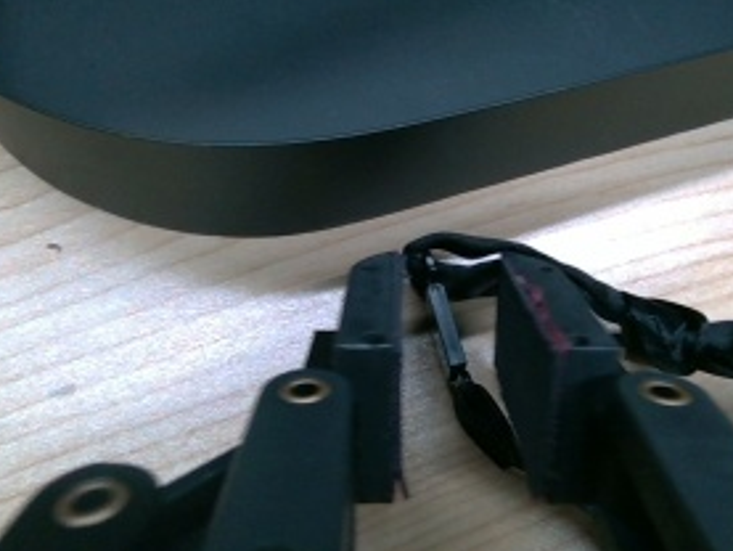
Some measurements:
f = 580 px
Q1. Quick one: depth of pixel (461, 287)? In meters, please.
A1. 0.097 m

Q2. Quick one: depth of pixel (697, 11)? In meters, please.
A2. 0.160 m

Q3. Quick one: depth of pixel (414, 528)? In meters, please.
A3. 0.098 m

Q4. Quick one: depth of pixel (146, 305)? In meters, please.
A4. 0.114 m

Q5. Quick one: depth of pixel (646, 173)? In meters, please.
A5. 0.135 m

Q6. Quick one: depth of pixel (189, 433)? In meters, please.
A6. 0.104 m

